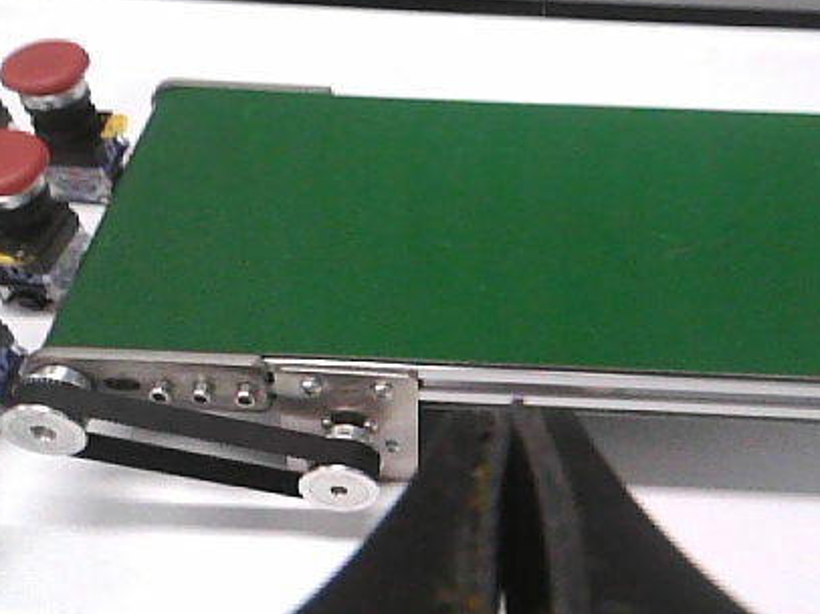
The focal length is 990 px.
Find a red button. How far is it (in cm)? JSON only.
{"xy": [43, 69], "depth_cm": 43.3}
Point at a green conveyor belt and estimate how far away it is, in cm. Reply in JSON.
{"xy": [818, 247], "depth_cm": 38.2}
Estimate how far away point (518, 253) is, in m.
0.374
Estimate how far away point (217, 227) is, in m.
0.378
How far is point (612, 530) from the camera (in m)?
0.088
